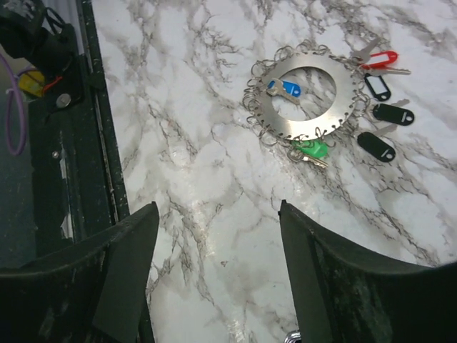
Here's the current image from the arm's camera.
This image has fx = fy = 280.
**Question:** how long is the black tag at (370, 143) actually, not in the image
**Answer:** 0.048 m

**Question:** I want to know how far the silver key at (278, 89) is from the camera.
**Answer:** 0.395 m

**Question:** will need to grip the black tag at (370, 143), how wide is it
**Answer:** 0.022 m

